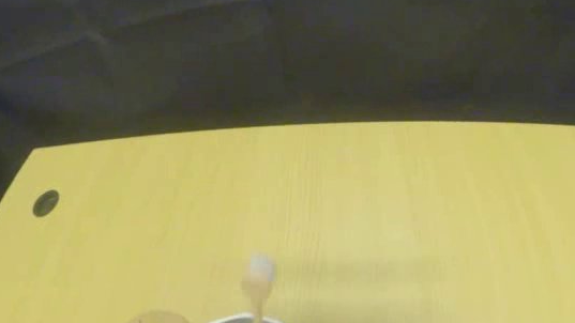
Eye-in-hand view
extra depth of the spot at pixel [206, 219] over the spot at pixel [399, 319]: 4.2 inches
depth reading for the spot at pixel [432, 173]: 15.0 inches
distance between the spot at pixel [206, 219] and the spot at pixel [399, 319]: 9.0 inches
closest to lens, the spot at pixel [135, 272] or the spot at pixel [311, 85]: the spot at pixel [135, 272]
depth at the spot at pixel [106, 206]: 15.9 inches
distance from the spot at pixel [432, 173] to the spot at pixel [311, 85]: 9.5 inches
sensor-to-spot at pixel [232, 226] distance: 14.2 inches
